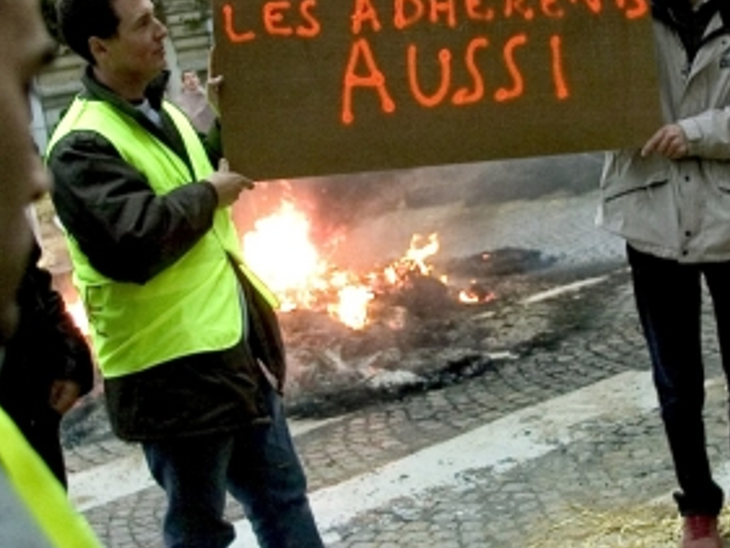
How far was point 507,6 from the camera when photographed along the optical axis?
383cm

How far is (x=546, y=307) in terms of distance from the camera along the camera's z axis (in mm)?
8411

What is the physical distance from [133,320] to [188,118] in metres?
0.78

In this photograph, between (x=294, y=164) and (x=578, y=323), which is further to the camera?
(x=578, y=323)

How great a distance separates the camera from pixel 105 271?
144 inches

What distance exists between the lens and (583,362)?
276 inches

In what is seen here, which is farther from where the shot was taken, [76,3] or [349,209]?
[349,209]

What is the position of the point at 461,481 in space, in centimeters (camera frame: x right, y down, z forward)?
(39, 83, 540)

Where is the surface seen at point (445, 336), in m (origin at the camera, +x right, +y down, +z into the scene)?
(0.48, 0.37, 7.92)

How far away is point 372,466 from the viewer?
19.1 feet

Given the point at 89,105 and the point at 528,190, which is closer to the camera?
the point at 89,105

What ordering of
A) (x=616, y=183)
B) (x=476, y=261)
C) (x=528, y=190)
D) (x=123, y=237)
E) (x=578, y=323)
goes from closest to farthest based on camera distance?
1. (x=123, y=237)
2. (x=616, y=183)
3. (x=578, y=323)
4. (x=476, y=261)
5. (x=528, y=190)

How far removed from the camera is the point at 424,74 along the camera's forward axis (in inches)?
149

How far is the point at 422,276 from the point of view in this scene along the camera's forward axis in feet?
28.8

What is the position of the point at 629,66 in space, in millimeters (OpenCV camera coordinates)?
(788, -618, 3895)

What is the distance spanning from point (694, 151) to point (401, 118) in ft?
3.50

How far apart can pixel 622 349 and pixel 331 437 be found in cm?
179

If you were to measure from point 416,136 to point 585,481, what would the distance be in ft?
6.60

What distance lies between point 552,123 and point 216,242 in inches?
40.6

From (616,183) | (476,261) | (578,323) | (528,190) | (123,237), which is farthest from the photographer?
(528,190)

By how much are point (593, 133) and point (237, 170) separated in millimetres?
1042

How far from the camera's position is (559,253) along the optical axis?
33.5 feet

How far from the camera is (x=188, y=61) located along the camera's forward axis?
29.5 metres
